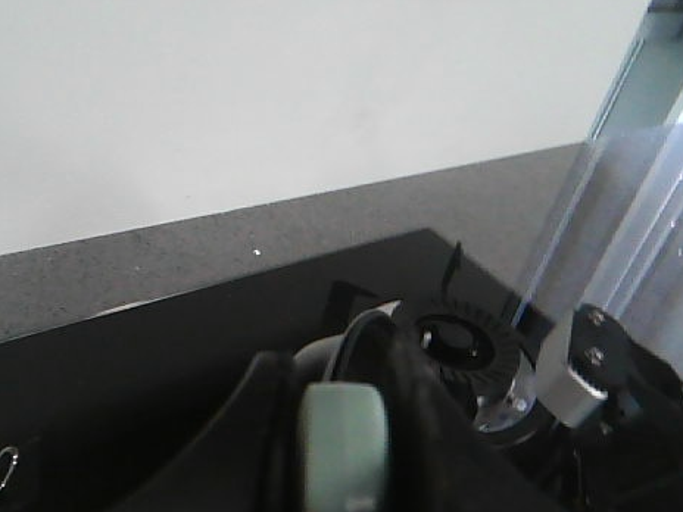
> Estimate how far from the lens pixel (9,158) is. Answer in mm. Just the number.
556
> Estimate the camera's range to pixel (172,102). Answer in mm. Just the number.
617
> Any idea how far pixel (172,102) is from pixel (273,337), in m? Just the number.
0.218
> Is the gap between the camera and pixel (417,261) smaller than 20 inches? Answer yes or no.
no
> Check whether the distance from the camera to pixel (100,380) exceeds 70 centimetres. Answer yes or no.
no
